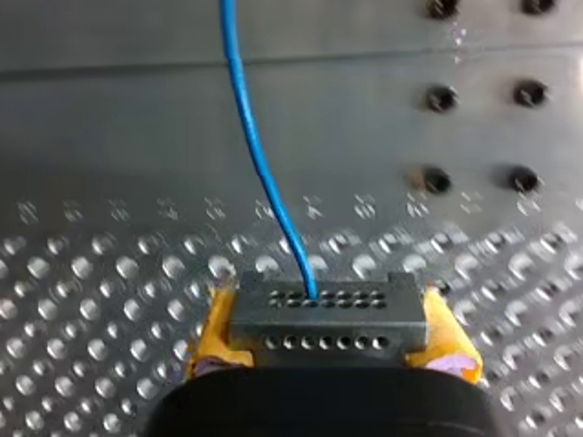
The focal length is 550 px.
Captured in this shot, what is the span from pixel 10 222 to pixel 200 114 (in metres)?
0.097

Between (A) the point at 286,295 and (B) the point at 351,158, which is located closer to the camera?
(A) the point at 286,295

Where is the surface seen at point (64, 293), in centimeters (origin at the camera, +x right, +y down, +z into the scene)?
(-9.8, 3.3, 24.5)

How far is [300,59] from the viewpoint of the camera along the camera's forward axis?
0.198m

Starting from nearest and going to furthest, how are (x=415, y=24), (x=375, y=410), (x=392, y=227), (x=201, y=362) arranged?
1. (x=375, y=410)
2. (x=201, y=362)
3. (x=415, y=24)
4. (x=392, y=227)

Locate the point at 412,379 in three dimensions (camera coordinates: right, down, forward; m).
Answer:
(0.020, 0.027, 0.089)

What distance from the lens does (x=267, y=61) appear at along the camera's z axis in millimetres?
200

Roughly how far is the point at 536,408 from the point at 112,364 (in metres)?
0.185

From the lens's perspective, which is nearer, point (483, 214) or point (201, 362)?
point (201, 362)

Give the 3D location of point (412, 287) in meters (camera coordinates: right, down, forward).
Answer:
(0.029, 0.017, 0.130)

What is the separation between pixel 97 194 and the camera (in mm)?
227

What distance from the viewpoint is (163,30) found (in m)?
0.203

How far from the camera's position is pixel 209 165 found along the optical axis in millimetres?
215

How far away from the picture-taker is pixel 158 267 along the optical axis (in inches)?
9.16

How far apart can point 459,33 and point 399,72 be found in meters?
0.023

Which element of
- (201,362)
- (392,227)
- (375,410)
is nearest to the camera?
(375,410)

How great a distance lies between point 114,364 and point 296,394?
0.186 meters

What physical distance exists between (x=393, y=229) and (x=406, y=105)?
0.047m

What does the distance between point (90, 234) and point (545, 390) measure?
198 mm

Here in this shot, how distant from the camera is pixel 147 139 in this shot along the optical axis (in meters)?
0.217

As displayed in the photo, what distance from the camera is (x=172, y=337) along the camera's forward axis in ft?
0.793

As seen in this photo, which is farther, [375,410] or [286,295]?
[286,295]

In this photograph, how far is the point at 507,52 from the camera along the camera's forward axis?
18.5 cm
